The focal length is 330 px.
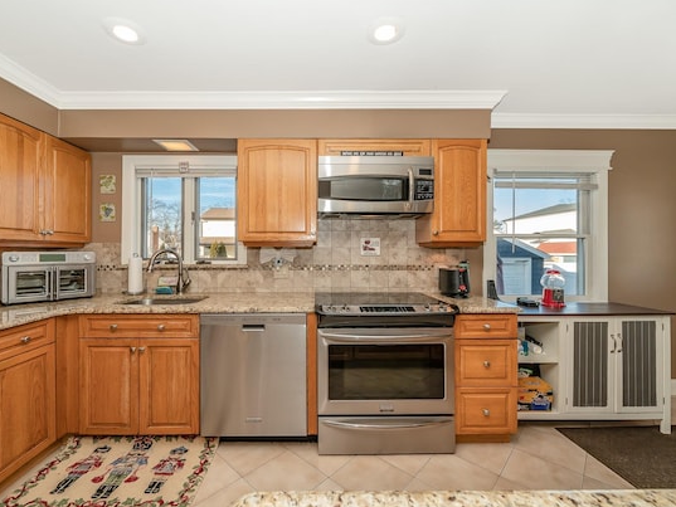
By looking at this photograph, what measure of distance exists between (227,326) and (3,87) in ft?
6.68

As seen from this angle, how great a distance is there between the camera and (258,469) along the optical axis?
6.44 ft

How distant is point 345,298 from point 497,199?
1694 millimetres

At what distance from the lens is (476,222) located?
2.57 meters

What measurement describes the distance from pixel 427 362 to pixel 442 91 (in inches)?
74.6

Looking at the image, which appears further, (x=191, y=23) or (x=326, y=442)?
(x=326, y=442)

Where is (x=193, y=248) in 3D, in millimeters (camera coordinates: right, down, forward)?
(-1302, -42, 2894)

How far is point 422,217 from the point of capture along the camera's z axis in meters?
2.75

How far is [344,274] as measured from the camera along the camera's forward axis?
2897 millimetres

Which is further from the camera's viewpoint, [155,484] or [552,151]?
[552,151]

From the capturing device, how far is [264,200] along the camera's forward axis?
247 centimetres

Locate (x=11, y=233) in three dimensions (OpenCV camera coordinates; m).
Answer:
(-2.10, -0.13, 2.01)

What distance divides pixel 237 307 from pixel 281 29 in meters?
1.64

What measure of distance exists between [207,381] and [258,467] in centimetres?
61

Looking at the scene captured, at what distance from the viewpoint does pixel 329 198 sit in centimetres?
244

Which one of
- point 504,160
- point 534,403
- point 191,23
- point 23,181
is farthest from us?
point 504,160

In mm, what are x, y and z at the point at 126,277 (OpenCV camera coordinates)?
(-1842, 210, 2774)

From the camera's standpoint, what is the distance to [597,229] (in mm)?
3083

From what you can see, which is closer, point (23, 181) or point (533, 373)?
point (23, 181)

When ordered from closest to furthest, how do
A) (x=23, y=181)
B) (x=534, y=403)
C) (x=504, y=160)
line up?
(x=23, y=181) → (x=534, y=403) → (x=504, y=160)

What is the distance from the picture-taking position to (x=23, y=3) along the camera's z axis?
1502 mm

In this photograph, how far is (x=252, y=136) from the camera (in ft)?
8.01

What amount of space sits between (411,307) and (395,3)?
1683 mm
